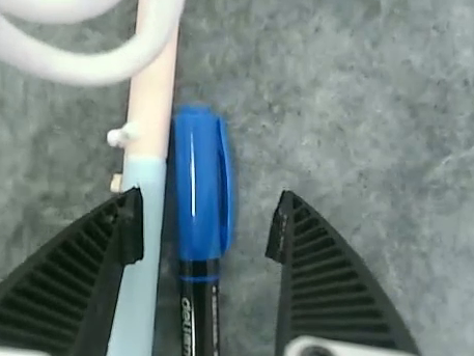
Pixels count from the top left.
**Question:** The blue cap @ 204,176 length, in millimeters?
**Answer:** about 42 mm

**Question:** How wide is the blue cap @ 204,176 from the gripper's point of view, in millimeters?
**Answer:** about 15 mm

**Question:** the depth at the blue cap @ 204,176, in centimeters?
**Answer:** about 13 cm

